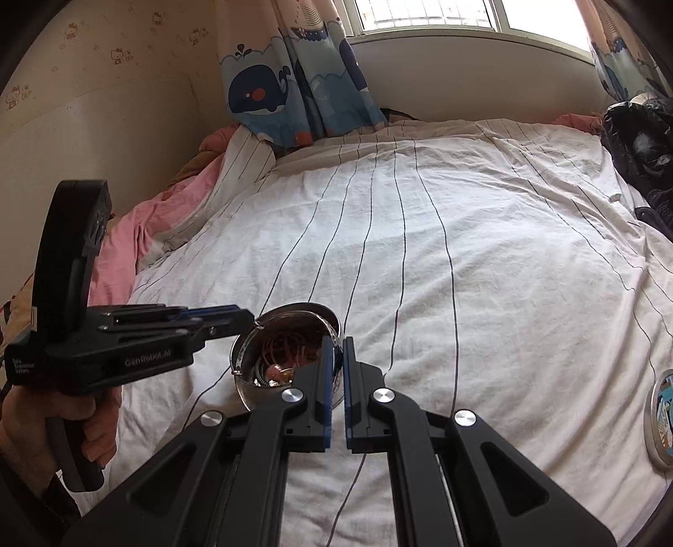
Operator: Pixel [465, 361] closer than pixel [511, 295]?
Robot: yes
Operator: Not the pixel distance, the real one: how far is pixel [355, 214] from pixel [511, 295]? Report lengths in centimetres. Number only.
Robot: 30.5
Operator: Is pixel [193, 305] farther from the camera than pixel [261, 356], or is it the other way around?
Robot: pixel [193, 305]
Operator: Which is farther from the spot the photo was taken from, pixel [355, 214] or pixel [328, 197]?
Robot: pixel [328, 197]
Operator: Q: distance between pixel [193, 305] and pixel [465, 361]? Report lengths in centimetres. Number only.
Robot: 33.2
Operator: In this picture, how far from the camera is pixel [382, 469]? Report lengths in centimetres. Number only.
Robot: 13.9
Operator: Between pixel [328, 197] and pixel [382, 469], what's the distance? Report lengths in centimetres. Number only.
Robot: 50.1
